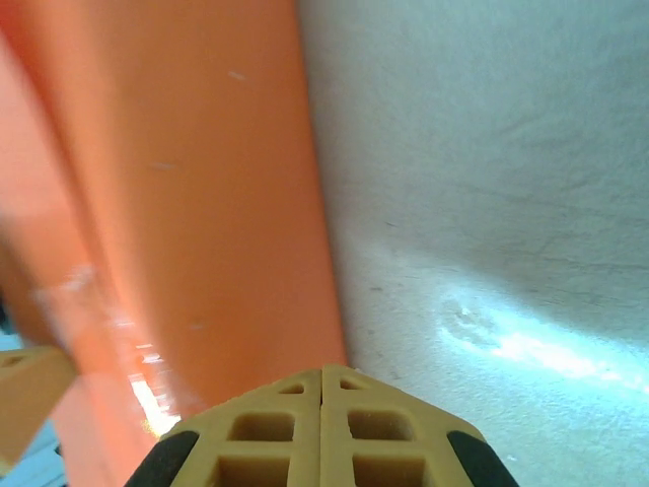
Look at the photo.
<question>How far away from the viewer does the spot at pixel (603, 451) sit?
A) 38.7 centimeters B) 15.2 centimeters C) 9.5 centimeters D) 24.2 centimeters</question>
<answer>C) 9.5 centimeters</answer>
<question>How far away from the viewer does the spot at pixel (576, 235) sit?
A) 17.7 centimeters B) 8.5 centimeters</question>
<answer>B) 8.5 centimeters</answer>
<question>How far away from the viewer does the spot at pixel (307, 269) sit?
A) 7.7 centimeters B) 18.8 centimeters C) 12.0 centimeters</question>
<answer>C) 12.0 centimeters</answer>
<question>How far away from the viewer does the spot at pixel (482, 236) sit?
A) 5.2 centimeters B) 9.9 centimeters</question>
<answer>B) 9.9 centimeters</answer>
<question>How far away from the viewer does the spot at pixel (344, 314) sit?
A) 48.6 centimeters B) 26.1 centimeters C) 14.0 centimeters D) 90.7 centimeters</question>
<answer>C) 14.0 centimeters</answer>
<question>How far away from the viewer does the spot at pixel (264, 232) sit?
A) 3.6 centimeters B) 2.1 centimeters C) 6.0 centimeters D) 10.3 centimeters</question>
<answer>D) 10.3 centimeters</answer>
